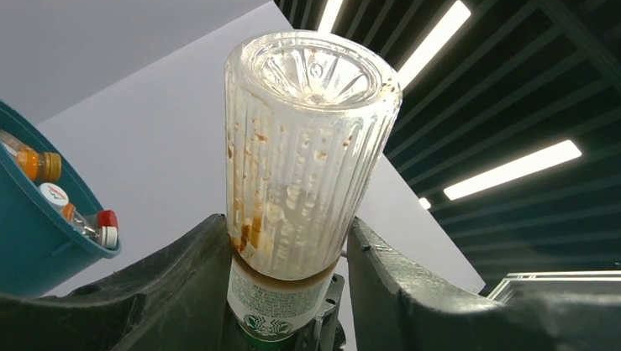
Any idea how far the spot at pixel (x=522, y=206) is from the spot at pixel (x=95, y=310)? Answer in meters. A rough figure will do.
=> Around 2.8 m.
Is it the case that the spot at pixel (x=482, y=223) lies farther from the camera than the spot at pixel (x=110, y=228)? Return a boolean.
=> True
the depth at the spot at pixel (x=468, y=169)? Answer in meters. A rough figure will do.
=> Around 2.6 m.
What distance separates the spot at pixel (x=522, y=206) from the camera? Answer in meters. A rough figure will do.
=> Around 2.4 m.
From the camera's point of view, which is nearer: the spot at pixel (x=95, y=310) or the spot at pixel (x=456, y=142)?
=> The spot at pixel (x=95, y=310).
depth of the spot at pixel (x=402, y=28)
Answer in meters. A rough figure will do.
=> Around 2.2 m.
